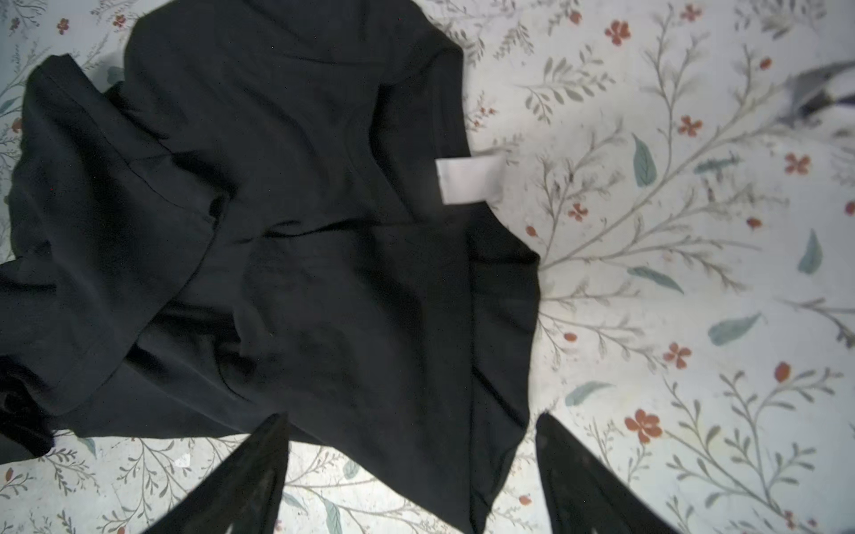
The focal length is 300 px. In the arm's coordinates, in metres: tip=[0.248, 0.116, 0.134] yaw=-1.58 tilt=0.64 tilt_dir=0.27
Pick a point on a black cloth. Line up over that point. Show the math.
Black cloth: at (247, 269)
Where the gripper would land: (443, 364)
Error right in the picture ~ -0.154 m
Error up in the picture ~ 0.065 m
Picture right, in the arm's axes = (cos(yaw), sin(yaw)) = (cos(-1.58), sin(-1.58)) = (-0.009, -1.000)
Picture up, in the arm's axes = (-sin(yaw), cos(yaw)) = (1.000, -0.009)
Move = error right * picture right + error up * picture up = -0.154 * (-0.009, -1.000) + 0.065 * (1.000, -0.009) = (0.066, 0.153) m
New position = tip + move = (0.248, 0.116) + (0.066, 0.153) = (0.314, 0.269) m
Length of the move = sqrt(0.066**2 + 0.153**2) = 0.167 m
Lined up already (within 0.02 m)? 0.167 >= 0.02, so no
